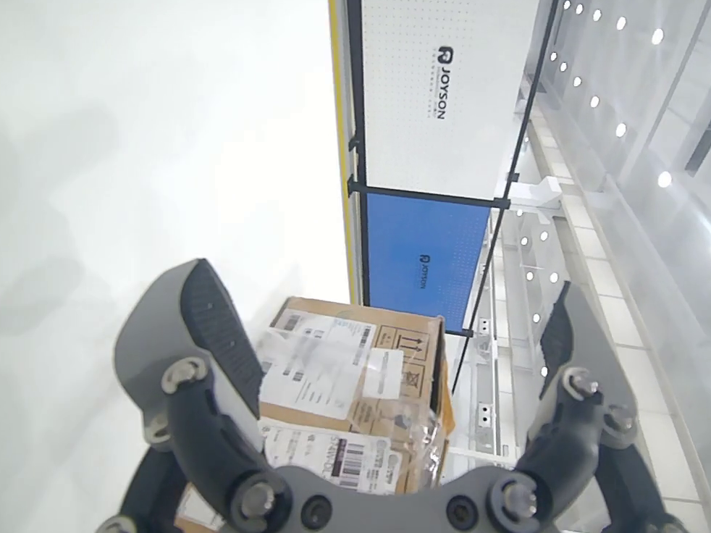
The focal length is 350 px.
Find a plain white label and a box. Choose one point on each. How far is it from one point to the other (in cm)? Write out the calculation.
Plain white label: pixel (384, 363), depth ≈ 30.2 cm
Box: pixel (355, 395), depth ≈ 27.7 cm
Difference in the image plane ≈ 3.0 cm
Depth difference = 30.2 - 27.7 = 2.5 cm
Total distance = sqrt(difference in the image plane^2 + depth difference^2) = sqrt(3.0^2 + 2.5^2) = 3.9 cm
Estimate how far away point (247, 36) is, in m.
0.23
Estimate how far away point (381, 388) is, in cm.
28.3
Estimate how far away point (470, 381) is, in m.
6.54
